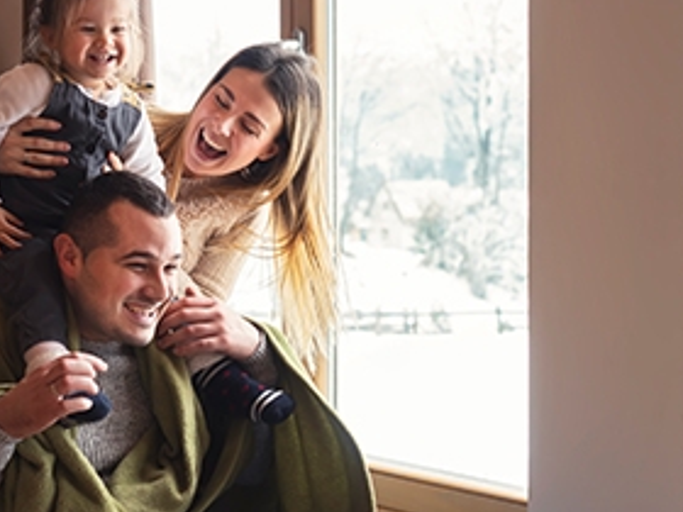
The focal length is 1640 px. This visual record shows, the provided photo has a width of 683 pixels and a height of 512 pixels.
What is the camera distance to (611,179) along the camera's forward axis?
9.23 ft

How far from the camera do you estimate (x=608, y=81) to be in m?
2.81

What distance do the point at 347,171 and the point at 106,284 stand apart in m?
1.16

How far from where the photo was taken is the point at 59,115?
295 centimetres

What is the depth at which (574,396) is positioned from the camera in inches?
114

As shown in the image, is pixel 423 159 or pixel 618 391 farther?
pixel 423 159

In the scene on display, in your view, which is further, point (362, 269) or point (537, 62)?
point (362, 269)

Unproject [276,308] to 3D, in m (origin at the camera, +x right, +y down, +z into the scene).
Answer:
(-0.15, 0.12, 3.70)

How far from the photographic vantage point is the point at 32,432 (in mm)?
2501

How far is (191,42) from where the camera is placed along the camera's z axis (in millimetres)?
4188

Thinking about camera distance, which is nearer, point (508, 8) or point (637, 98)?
point (637, 98)

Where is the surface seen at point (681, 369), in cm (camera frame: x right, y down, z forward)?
(56, 19, 269)

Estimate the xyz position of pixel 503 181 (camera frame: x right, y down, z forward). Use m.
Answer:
(0.33, -0.15, 3.35)

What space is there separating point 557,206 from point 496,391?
60cm

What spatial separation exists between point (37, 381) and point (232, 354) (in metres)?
0.47

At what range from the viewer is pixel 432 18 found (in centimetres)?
351

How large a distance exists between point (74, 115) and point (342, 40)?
97cm

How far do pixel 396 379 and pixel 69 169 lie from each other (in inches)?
40.6

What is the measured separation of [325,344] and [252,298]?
0.42m

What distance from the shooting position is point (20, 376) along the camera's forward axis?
9.25 feet

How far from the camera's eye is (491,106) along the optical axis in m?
3.37
